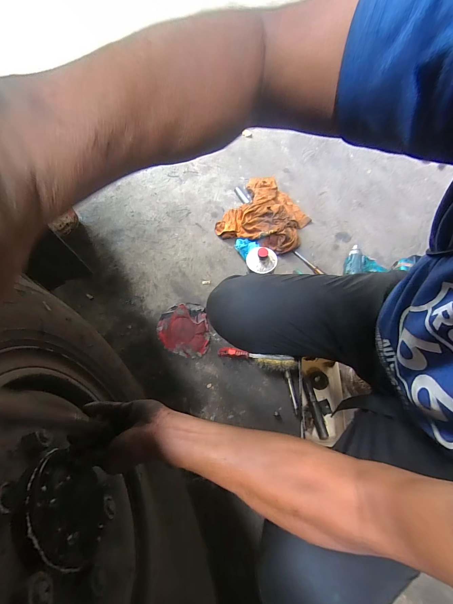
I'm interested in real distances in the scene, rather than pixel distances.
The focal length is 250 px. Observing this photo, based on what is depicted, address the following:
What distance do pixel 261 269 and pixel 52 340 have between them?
1.655 ft

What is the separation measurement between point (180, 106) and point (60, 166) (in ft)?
0.313

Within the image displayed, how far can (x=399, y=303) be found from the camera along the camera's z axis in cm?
32.5

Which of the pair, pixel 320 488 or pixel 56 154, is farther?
pixel 320 488

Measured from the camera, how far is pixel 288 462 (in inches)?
11.04

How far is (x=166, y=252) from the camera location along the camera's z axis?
95.5 cm

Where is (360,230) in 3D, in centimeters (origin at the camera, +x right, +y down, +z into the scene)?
(50.7, -27.0, 96.3)

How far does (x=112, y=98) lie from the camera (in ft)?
0.460

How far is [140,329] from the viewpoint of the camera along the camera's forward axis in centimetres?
84.3

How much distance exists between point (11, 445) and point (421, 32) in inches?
21.07

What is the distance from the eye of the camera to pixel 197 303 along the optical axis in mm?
867

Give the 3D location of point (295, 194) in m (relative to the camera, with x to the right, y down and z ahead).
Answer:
(0.283, -0.444, 1.050)

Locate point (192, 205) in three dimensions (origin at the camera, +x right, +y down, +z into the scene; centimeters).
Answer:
(-14.0, -39.0, 103.3)

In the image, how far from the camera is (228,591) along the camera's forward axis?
0.586 metres

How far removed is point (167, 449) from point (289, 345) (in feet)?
0.793

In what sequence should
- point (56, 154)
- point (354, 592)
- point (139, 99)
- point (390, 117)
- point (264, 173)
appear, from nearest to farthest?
point (56, 154)
point (139, 99)
point (390, 117)
point (354, 592)
point (264, 173)

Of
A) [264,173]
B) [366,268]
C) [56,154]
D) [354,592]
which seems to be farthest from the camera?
[264,173]

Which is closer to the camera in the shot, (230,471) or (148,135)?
(148,135)

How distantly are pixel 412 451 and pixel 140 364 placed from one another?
26.69 inches

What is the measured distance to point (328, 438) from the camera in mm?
681

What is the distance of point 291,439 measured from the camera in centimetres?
30.6

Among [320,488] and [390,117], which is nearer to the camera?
[390,117]

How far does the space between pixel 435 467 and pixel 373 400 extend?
0.428ft
